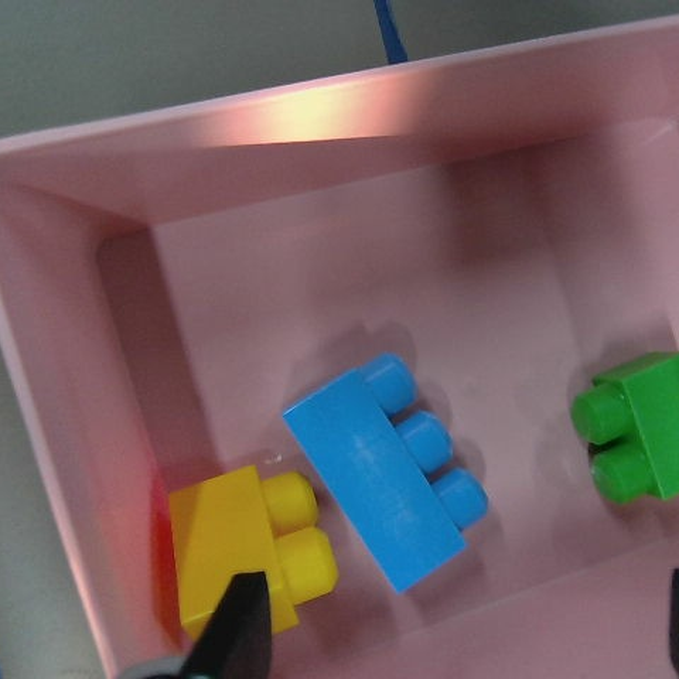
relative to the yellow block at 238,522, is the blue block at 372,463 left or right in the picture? right
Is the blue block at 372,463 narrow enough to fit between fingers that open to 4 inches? yes
